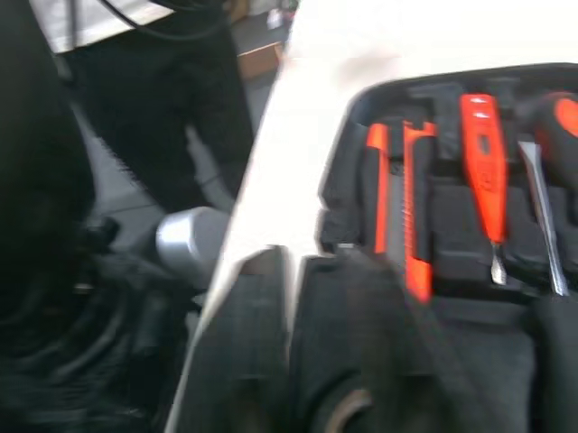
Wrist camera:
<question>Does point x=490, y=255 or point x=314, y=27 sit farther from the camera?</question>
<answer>point x=314, y=27</answer>
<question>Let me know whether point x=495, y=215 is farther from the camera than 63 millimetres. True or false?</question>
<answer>true</answer>
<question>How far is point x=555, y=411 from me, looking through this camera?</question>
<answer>105 millimetres</answer>
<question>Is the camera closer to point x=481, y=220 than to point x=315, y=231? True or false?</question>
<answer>true</answer>
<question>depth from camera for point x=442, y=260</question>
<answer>149 millimetres</answer>
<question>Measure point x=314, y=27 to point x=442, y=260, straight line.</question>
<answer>331 millimetres</answer>
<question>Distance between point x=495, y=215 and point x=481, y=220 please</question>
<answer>6 millimetres</answer>
